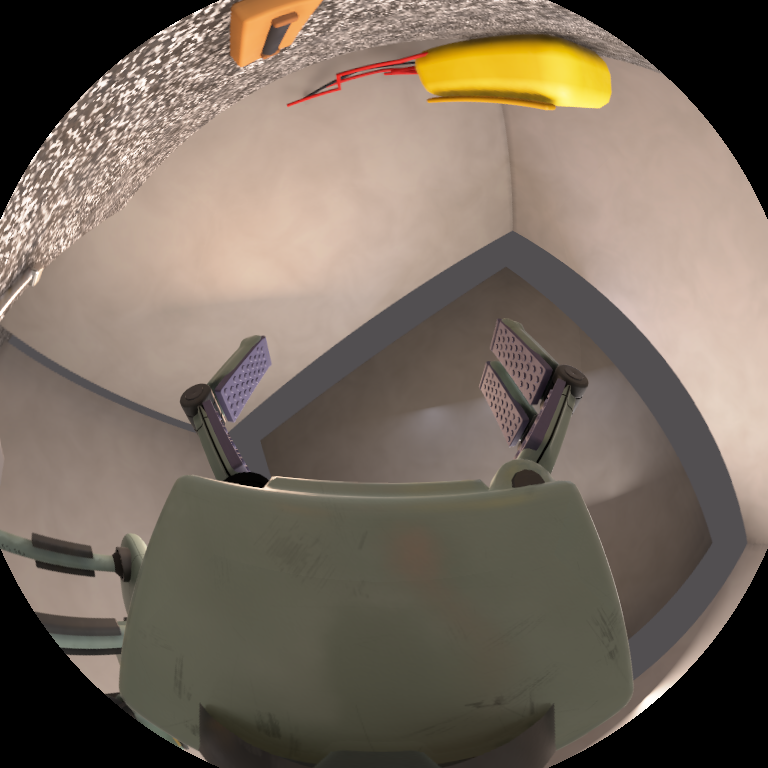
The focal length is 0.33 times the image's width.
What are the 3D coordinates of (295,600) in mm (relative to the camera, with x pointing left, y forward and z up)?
(12, 23, -29)

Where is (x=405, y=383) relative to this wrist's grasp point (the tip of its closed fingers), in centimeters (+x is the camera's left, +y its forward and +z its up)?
(-21.2, 230.9, -1.3)

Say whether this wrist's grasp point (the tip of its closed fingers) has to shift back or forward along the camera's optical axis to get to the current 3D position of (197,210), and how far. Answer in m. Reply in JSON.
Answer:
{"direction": "forward", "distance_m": 0.663}

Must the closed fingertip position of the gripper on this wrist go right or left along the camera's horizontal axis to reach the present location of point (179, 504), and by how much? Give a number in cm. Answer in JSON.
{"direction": "left", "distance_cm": 3.4}

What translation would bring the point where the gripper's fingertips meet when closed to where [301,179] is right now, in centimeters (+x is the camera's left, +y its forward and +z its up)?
(42.8, 83.0, 105.0)

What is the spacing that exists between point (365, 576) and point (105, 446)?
2389mm

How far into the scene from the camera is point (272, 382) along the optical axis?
201.6 cm

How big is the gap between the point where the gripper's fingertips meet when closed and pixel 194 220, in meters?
1.428

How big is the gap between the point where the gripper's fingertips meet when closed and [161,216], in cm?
147.0

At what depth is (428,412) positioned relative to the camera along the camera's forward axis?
88.55 inches

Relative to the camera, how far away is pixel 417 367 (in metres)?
2.458

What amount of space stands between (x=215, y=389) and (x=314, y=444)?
2614 mm

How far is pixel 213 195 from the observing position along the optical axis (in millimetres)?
784

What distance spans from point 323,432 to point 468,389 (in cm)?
151.3

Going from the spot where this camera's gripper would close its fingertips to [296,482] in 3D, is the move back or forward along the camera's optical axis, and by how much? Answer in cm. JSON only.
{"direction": "back", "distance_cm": 8.5}

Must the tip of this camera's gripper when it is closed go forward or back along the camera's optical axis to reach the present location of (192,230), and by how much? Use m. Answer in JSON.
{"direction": "forward", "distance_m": 0.724}

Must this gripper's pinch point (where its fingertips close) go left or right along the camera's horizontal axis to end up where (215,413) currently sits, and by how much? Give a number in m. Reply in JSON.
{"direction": "left", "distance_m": 0.056}

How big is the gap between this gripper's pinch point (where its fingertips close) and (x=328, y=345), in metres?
1.982

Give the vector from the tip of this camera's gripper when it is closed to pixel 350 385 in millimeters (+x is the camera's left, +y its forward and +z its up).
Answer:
(352, 2521, -33)

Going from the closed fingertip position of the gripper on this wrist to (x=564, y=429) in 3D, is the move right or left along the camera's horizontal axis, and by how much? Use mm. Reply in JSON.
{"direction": "right", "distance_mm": 56}
